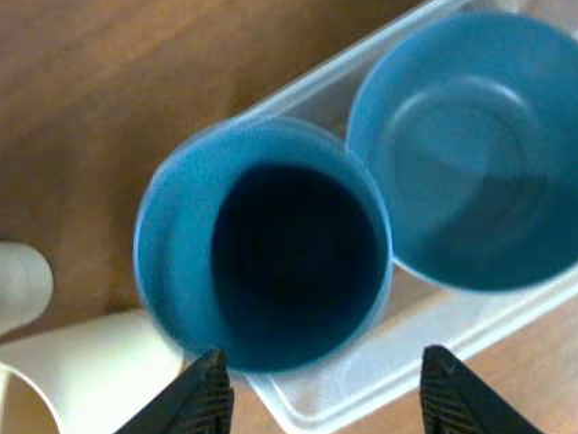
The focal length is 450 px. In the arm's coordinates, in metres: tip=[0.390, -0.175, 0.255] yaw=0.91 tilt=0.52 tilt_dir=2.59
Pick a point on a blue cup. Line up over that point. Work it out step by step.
Blue cup: pixel (489, 130)
Where the gripper would land: (350, 273)
Offset right in the picture ≈ 0.100 m
Offset up in the picture ≈ 0.107 m
Picture right, in the arm's axes = (cos(yaw), sin(yaw)) = (cos(0.91), sin(0.91)) = (0.614, 0.790)
Picture up, in the arm's axes = (-sin(yaw), cos(yaw)) = (-0.790, 0.614)
Move = offset right · picture right + offset up · picture up = 0.100 · (0.614, 0.790) + 0.107 · (-0.790, 0.614) = (-0.023, 0.145) m
Target = tip + move = (0.390, -0.175) + (-0.023, 0.145) = (0.367, -0.030) m
Distance to move = √((-0.023)² + 0.145²) = 0.147 m
Lined up before moving (within 0.02 m)? 0.147 ≥ 0.02, so no
